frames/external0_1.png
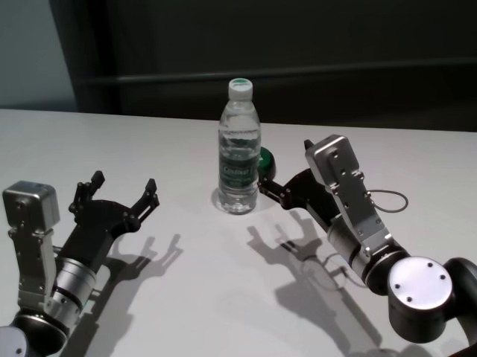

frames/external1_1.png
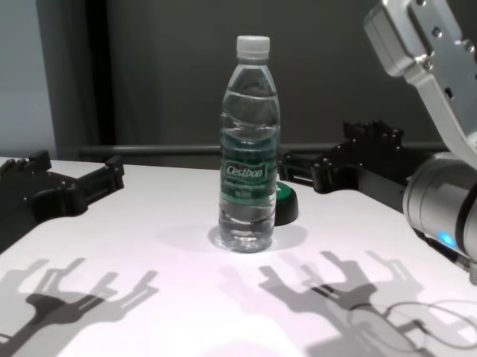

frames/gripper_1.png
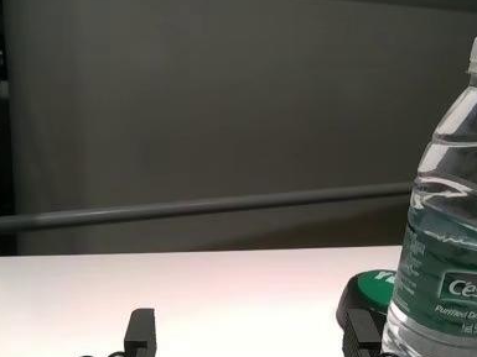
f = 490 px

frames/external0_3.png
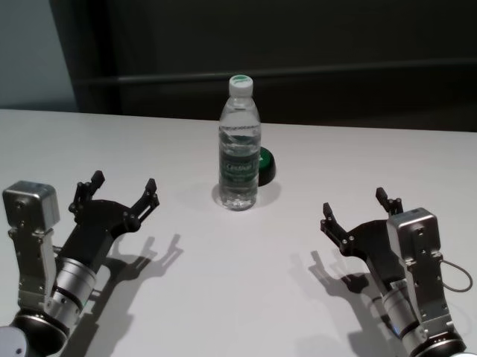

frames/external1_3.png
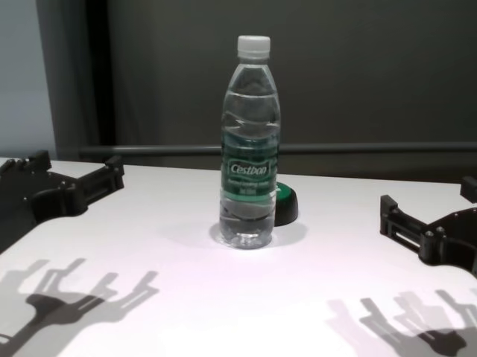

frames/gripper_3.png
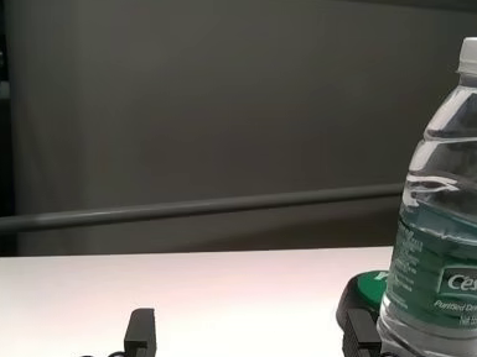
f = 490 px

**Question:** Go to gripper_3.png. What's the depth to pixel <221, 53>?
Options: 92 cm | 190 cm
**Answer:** 92 cm

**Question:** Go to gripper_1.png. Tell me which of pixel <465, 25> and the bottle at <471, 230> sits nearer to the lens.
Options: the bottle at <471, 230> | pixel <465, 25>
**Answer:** the bottle at <471, 230>

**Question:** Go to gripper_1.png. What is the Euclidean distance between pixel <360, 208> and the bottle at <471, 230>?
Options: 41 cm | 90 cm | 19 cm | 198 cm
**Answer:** 90 cm

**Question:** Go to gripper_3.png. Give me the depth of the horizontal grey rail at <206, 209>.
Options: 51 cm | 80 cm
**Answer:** 80 cm

